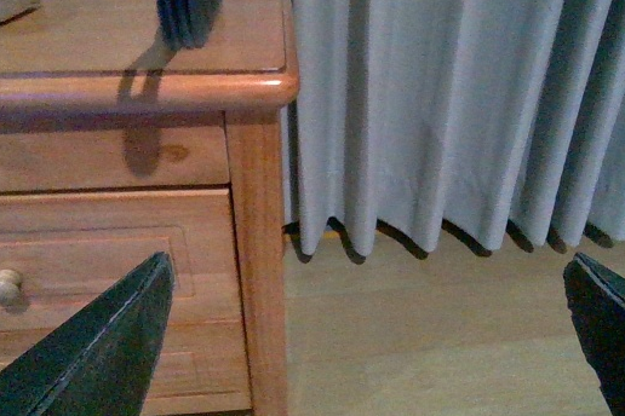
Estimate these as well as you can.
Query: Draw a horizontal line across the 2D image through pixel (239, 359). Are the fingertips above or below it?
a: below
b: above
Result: b: above
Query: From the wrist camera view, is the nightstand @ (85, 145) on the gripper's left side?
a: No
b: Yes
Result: b: Yes
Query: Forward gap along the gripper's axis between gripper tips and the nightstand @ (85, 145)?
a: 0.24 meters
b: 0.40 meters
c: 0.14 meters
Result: a: 0.24 meters
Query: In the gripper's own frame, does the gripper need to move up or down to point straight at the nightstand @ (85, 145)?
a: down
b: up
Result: a: down
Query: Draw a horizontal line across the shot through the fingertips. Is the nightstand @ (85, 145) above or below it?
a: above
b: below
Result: a: above
